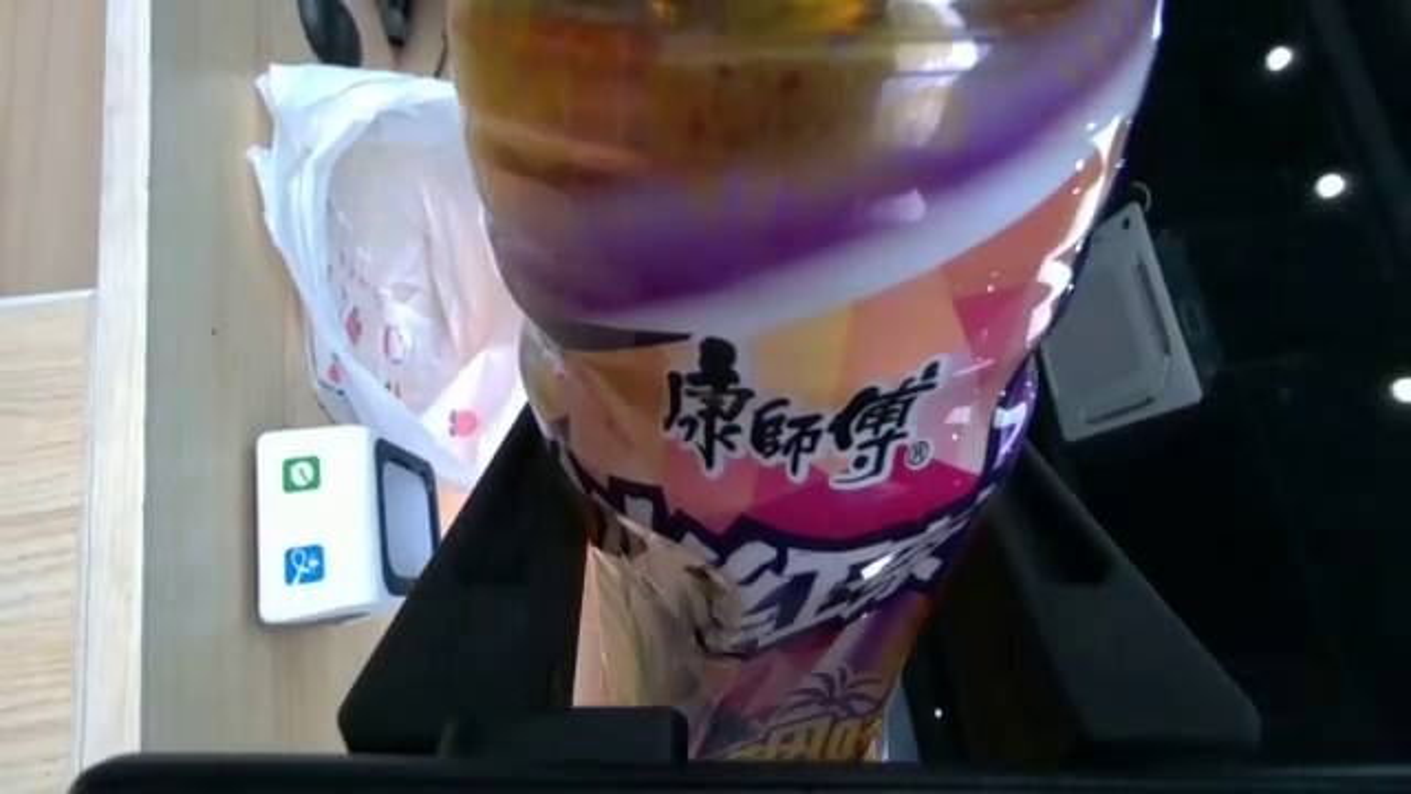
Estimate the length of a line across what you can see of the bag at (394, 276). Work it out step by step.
True size ≈ 29.6 cm
Endpoints: (334, 67), (456, 489)
Apparent size = √((456 - 334)² + (489 - 67)²) = 439 px
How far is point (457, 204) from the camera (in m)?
0.664
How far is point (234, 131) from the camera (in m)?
0.416
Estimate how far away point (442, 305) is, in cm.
71.1
